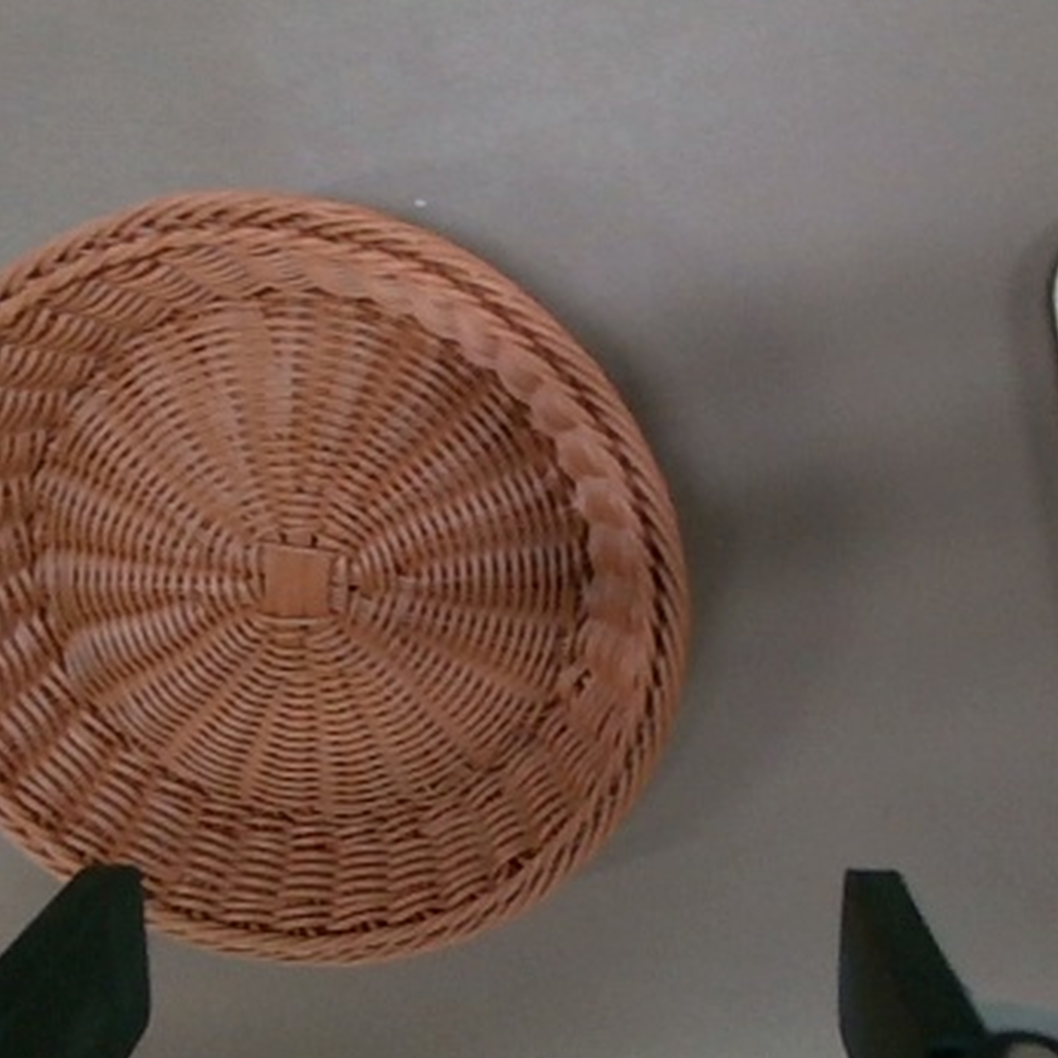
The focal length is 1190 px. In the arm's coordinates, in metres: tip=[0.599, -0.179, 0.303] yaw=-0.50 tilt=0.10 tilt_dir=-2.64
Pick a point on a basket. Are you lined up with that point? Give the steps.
Basket: pixel (282, 559)
Going straight down, the gripper lands at: (590, 476)
Offset right in the image: about -0.120 m
Offset up in the image: about -0.039 m
Image right, in the arm's axes = (cos(yaw), sin(yaw)) = (cos(-0.50), sin(-0.50)) = (0.878, -0.479)
Image up, in the arm's axes = (-sin(yaw), cos(yaw)) = (0.479, 0.878)
Move = offset right * image right + offset up * image up = -0.120 * (0.878, -0.479) + (-0.039) * (0.479, 0.878) = (-0.124, 0.023) m
New position = tip + move = (0.599, -0.179) + (-0.124, 0.023) = (0.475, -0.156) m
Distance to move = sqrt((-0.124)^2 + 0.023^2) = 0.126 m
Lined up (within 0.02 m)? 0.126 >= 0.02, so no
